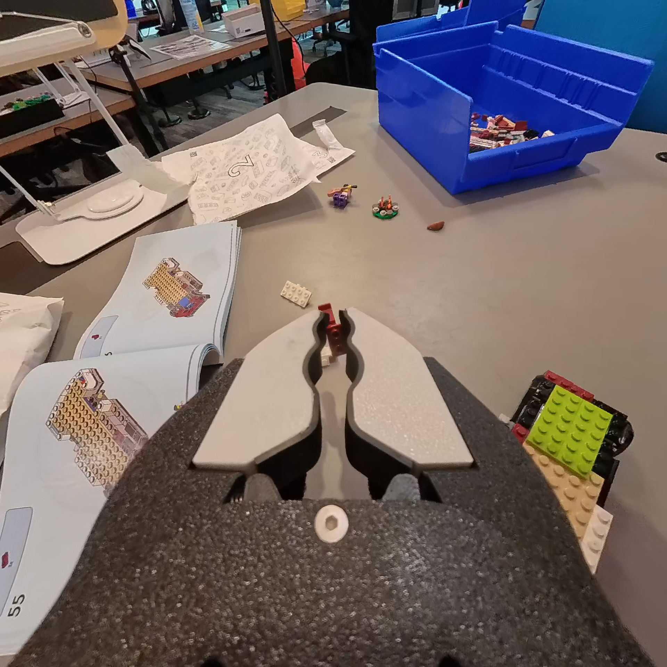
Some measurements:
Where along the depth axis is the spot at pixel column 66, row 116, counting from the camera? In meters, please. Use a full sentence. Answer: The distance between the lens and the spot at pixel column 66, row 116 is 1.139 m.
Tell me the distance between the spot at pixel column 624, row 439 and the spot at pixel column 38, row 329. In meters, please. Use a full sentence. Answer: The distance from the spot at pixel column 624, row 439 to the spot at pixel column 38, row 329 is 0.442 m.
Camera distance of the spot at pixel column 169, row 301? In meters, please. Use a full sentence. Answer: Along the camera's viewing axis, the spot at pixel column 169, row 301 is 0.278 m out.
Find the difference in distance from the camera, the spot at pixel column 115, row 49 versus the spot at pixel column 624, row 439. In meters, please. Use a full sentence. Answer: The spot at pixel column 115, row 49 is farther from the camera than the spot at pixel column 624, row 439 by 0.937 m.
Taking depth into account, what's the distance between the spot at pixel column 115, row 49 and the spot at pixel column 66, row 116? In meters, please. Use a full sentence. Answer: As the crow flies, the spot at pixel column 115, row 49 to the spot at pixel column 66, row 116 is 0.330 m.
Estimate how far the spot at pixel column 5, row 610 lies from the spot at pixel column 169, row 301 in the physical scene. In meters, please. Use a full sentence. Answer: From the spot at pixel column 169, row 301 to the spot at pixel column 5, row 610 it is 0.224 m.
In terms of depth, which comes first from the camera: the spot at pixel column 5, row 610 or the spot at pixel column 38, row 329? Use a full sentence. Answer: Of the spot at pixel column 5, row 610 and the spot at pixel column 38, row 329, nearest the camera position is the spot at pixel column 5, row 610.
